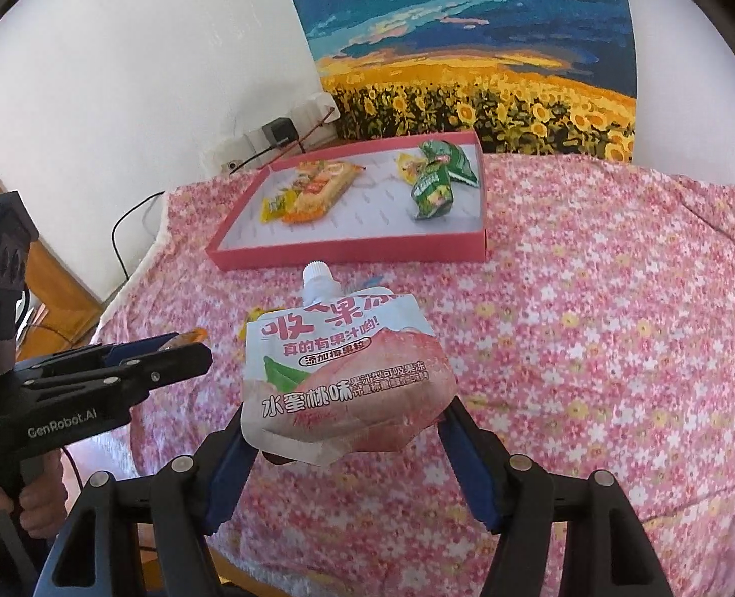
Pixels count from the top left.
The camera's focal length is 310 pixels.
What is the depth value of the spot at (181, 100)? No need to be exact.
about 15 in
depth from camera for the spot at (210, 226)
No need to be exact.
about 15 in
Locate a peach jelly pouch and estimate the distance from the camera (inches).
(348, 381), 4 in
